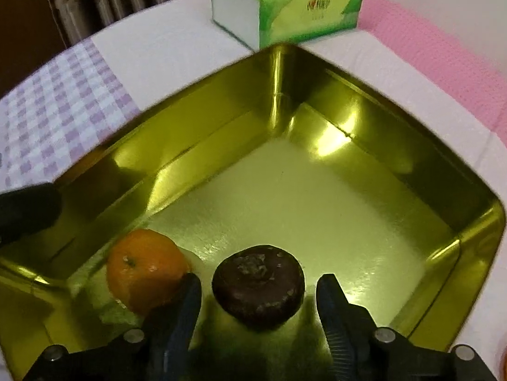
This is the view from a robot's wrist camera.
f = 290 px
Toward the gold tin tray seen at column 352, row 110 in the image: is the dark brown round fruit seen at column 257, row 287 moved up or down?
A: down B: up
B
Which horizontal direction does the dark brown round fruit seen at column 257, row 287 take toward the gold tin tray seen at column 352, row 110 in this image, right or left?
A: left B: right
B
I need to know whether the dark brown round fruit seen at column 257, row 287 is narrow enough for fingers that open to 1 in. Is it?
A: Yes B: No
B
